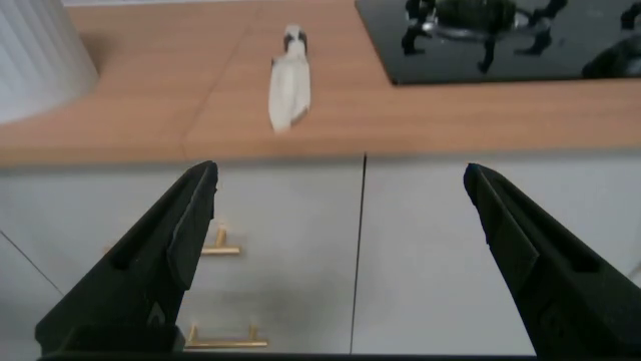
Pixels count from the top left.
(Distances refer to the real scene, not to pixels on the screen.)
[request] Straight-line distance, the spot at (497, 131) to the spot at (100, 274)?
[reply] 29.5 centimeters
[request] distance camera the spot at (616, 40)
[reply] 39.8 centimeters
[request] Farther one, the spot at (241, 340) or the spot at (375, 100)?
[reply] The spot at (241, 340)
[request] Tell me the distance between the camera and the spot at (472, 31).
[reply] 43.3 centimeters
